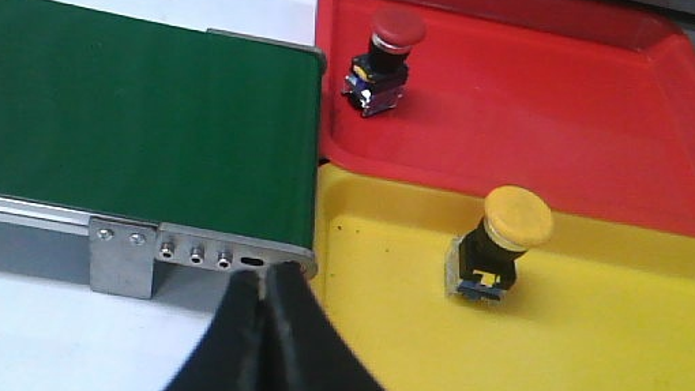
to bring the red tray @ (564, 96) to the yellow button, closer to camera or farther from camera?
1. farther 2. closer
2
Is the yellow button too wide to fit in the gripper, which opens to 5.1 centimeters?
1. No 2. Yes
1
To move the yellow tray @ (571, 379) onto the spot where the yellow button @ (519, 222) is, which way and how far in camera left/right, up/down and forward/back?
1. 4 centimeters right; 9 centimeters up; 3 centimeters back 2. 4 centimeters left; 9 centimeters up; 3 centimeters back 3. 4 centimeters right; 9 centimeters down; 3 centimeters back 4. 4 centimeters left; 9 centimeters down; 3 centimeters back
2
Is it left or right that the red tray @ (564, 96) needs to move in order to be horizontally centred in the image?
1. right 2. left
2
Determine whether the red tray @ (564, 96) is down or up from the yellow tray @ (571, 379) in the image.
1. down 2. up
2
